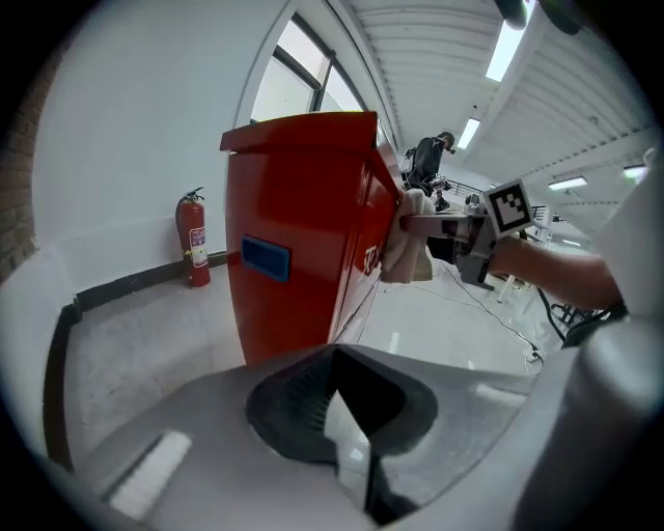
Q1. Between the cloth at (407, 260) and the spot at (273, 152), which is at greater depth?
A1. The cloth at (407, 260).

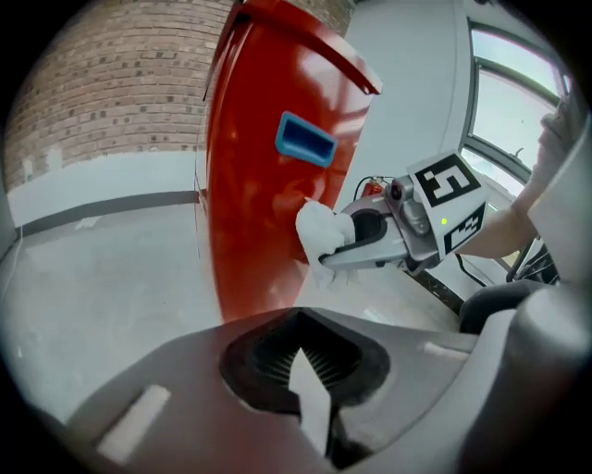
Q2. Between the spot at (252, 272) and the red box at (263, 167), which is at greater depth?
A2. The spot at (252, 272).

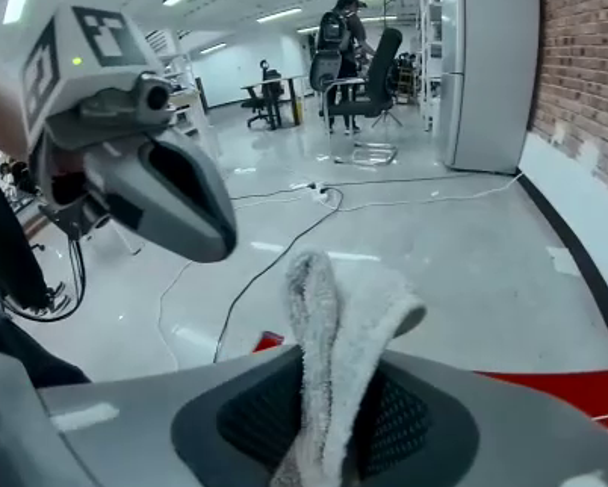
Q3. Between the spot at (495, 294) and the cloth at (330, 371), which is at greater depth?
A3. The spot at (495, 294).

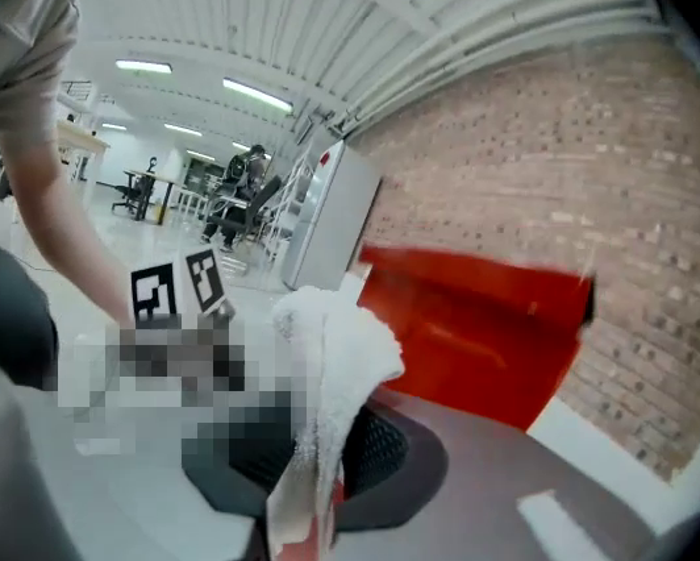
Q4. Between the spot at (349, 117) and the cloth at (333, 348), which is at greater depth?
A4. The spot at (349, 117).

